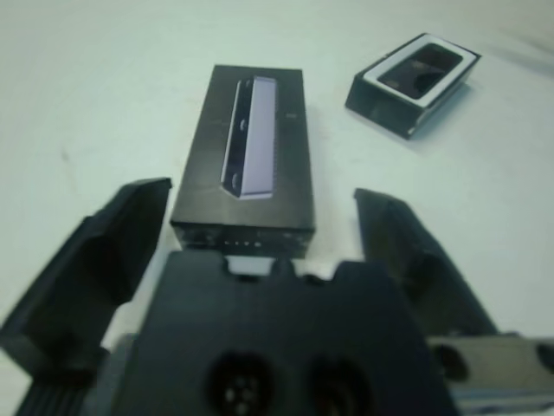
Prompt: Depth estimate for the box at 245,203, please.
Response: 96mm or so.

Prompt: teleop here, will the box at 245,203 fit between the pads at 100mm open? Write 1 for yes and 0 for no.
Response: 1

